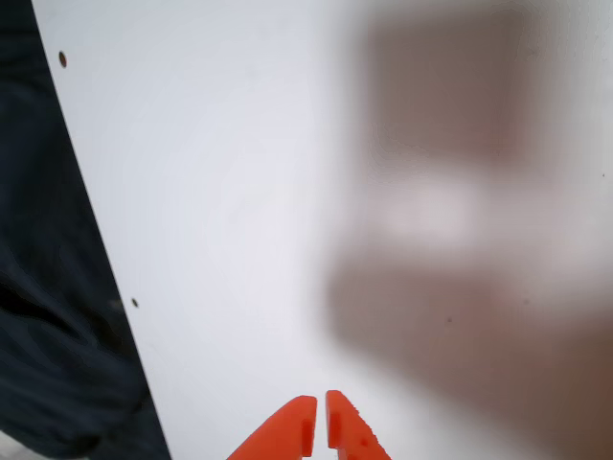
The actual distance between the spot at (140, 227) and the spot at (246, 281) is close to 8.4 cm.
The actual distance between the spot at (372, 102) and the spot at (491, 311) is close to 7.7 cm.
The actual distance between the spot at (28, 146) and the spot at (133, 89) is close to 20.9 cm.
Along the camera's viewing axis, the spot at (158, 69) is 14.6 cm out.
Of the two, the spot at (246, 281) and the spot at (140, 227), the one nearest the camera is the spot at (246, 281).
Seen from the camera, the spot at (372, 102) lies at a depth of 10.3 cm.
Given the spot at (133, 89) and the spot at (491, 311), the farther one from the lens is the spot at (133, 89).
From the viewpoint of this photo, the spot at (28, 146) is 29.2 cm away.
